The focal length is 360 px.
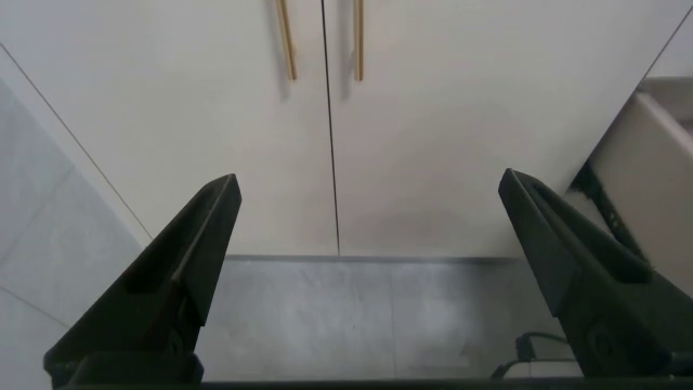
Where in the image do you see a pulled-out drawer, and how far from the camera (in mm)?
(650,163), 483 mm

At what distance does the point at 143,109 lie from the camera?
1.640ft

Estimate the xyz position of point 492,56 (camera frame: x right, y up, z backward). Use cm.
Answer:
(17.8, 17.2, -43.1)

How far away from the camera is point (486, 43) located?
41.9 centimetres

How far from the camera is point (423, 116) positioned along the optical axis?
0.492m

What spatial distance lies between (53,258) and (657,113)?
910 millimetres

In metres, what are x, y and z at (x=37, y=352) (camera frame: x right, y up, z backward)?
(-0.461, -0.232, -0.524)

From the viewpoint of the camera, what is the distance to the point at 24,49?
436 mm

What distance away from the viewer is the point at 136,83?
46.7 centimetres

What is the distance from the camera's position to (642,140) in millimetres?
495

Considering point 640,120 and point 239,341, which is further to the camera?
point 239,341

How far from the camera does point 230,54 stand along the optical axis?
428 mm

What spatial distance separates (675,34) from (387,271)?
652mm

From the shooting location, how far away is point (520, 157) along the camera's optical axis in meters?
0.544

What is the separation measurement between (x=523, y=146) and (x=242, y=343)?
0.677 m

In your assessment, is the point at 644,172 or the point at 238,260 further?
the point at 238,260

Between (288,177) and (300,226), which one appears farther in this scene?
(300,226)

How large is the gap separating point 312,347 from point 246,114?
0.524m
